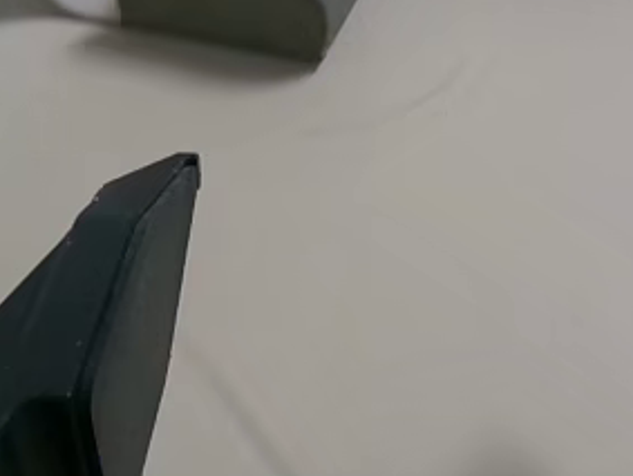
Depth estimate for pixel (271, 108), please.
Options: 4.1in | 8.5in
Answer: 8.5in
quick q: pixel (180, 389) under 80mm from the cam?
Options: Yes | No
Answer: No
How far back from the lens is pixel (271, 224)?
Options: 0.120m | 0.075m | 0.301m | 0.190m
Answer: 0.190m
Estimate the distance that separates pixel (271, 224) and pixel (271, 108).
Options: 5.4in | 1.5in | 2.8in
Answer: 1.5in
